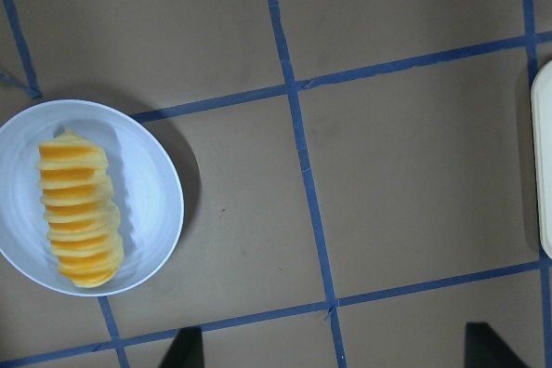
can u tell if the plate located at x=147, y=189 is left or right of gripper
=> Left.
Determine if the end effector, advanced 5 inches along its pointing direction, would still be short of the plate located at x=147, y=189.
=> Yes.
